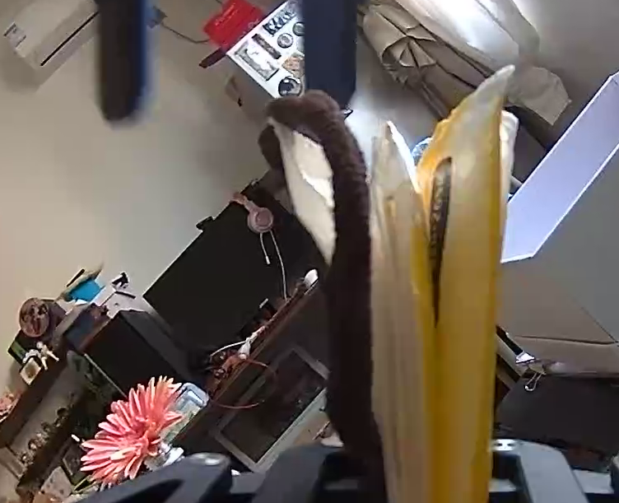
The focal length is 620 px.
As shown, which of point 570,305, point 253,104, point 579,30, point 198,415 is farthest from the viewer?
point 253,104

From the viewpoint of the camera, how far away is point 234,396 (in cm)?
187.7

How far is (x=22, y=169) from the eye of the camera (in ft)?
7.661

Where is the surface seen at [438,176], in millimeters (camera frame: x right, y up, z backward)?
(21, 12, -98)

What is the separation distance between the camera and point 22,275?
7.450 ft

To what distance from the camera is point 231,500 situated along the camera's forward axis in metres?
0.092

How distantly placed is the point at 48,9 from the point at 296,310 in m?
1.708

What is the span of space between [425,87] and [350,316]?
177.5 cm

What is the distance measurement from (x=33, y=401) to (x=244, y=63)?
58.40 inches

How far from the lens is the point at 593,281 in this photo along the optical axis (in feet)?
1.113

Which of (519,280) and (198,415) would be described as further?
(198,415)

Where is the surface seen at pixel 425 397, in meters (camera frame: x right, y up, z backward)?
(0.018, -0.023, -0.093)

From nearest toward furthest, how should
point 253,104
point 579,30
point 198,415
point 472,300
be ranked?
point 472,300, point 579,30, point 198,415, point 253,104

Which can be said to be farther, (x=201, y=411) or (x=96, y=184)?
(x=96, y=184)

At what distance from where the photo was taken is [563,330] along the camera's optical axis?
391 millimetres

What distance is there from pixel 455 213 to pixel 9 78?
2775mm

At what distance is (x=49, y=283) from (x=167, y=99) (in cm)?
86.4

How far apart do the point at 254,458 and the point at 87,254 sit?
100.1cm

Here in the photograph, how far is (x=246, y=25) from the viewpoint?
1904 millimetres

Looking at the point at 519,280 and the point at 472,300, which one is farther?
the point at 519,280

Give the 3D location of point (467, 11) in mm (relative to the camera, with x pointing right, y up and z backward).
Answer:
(387, 622, -1448)

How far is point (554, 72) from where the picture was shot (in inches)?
61.10

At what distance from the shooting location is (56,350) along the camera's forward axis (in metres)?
2.098
